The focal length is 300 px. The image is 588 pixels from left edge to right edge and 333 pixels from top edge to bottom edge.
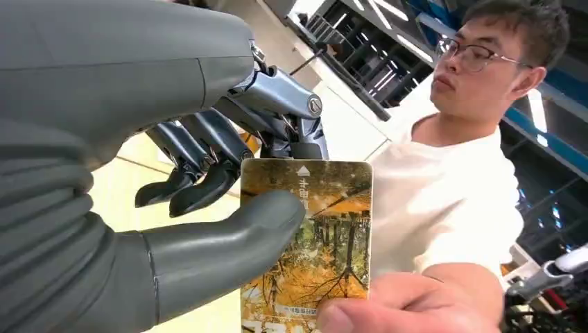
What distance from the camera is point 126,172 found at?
1.197ft

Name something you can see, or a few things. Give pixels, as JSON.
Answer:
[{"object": "card", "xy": [306, 243]}]

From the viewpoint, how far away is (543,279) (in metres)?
1.301

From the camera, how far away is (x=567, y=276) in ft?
4.147

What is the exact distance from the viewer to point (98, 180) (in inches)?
12.91

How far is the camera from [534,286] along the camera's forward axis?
1328mm

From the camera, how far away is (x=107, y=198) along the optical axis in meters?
0.322

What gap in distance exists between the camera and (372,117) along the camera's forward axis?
46.5 cm

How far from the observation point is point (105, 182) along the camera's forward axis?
0.332 meters
